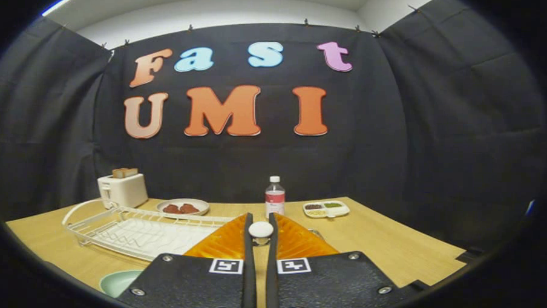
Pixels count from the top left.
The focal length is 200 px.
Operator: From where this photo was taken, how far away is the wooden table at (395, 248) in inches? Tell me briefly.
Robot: About 14.9 inches.
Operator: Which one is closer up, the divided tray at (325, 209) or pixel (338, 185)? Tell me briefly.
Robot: Should be the divided tray at (325, 209).
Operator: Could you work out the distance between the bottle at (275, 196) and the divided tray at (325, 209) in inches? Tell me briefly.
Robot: Close to 8.8 inches.
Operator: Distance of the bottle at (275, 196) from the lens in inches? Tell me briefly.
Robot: I'd say 23.5 inches.
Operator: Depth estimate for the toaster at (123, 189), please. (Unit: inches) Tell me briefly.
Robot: About 22.1 inches from the camera.
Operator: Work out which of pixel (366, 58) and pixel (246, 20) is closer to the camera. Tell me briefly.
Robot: The nearer one is pixel (366, 58).
